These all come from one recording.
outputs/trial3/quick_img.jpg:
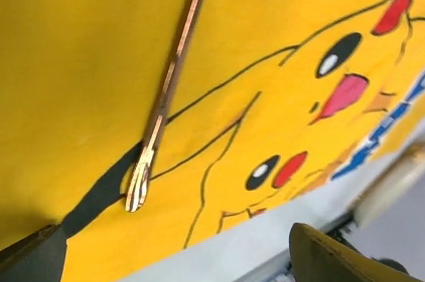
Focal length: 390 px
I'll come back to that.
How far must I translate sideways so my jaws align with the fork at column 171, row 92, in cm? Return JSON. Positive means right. {"right_cm": -0.2}
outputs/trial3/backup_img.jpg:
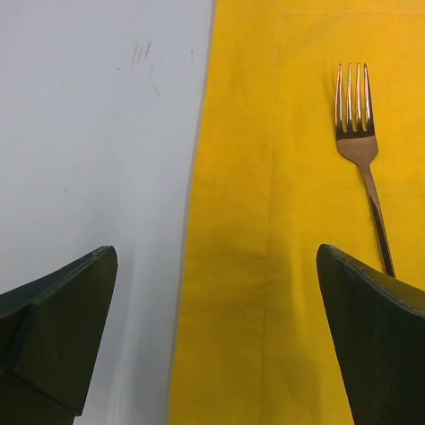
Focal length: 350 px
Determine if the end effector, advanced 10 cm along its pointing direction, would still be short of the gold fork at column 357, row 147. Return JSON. {"answer": false}
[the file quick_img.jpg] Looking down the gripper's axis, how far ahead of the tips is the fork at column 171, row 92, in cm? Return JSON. {"answer_cm": 3.1}
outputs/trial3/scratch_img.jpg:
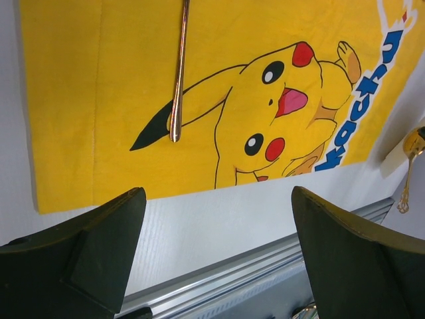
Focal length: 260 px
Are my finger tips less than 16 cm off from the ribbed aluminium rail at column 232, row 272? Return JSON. {"answer": false}
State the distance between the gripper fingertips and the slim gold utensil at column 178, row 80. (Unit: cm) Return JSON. {"answer_cm": 11.7}
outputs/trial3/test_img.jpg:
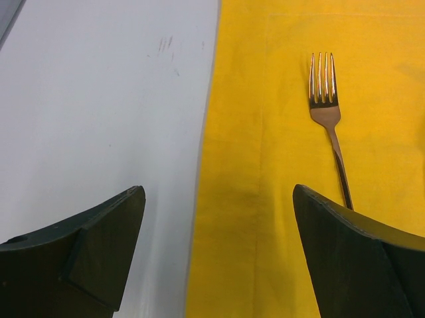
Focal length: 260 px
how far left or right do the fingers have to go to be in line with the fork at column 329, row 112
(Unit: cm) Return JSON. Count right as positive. {"right_cm": 8.9}
